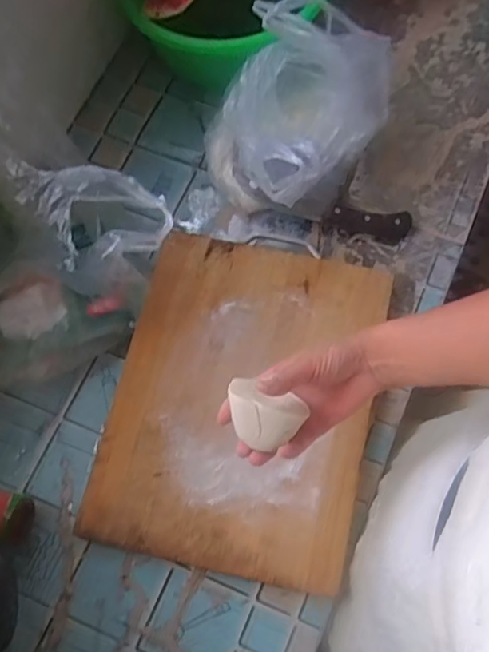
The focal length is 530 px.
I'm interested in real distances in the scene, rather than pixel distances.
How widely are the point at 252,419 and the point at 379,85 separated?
0.503 m

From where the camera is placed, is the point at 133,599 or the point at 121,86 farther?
the point at 121,86

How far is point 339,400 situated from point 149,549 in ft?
0.918

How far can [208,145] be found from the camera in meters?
0.766

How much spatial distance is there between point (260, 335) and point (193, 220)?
201 millimetres

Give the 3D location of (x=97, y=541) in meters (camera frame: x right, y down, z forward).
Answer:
(-0.164, 0.244, 0.563)

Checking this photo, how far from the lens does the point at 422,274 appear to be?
0.712m

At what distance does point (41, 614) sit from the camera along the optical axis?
1.807 feet

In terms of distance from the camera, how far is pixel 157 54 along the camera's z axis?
84.4 cm

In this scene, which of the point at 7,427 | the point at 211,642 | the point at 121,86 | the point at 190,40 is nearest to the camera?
the point at 211,642

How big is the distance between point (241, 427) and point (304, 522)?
0.195m

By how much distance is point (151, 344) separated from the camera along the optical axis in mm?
658

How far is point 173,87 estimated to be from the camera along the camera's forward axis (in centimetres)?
83.4

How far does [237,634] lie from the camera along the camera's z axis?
536mm

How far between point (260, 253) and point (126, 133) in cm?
29.0

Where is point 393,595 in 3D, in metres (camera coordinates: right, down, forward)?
(0.127, 0.231, 0.419)

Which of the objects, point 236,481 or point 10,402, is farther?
point 10,402

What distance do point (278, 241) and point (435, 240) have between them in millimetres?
211

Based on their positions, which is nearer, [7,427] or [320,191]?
[7,427]

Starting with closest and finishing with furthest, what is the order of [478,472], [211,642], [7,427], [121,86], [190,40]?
[478,472], [211,642], [7,427], [190,40], [121,86]

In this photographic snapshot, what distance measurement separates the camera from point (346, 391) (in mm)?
453

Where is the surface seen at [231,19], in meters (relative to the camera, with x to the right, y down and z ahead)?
(-0.015, -0.368, 0.735)

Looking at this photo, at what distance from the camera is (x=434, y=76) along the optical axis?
855 mm
